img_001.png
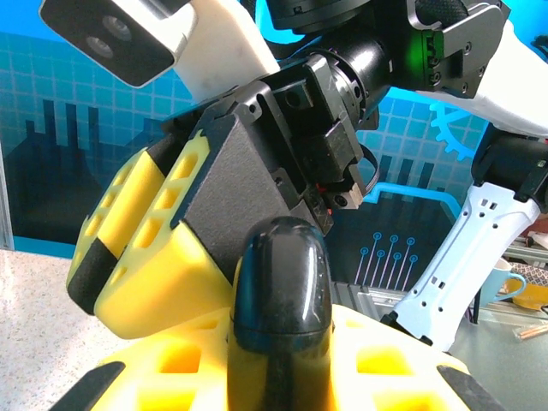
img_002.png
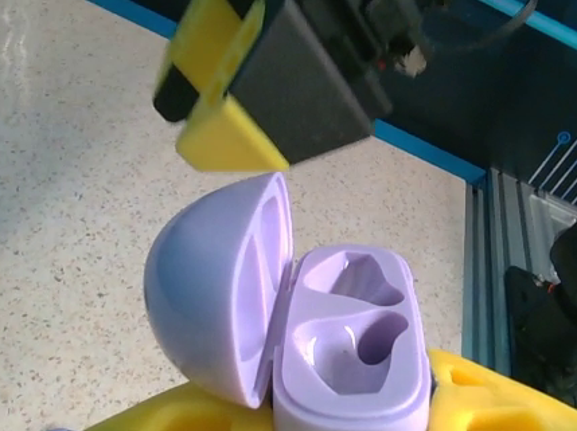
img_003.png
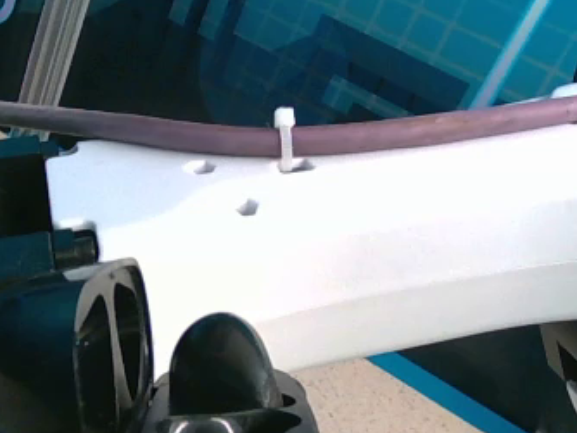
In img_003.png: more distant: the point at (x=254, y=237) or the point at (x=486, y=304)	point at (x=486, y=304)
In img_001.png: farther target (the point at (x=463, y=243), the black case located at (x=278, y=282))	point at (x=463, y=243)
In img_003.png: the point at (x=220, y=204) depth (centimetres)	15.0
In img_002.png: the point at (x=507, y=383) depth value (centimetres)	7.3
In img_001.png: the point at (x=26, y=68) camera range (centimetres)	61.2
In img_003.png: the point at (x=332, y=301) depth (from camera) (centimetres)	16.3
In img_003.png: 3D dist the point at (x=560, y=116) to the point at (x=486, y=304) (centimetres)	5.3
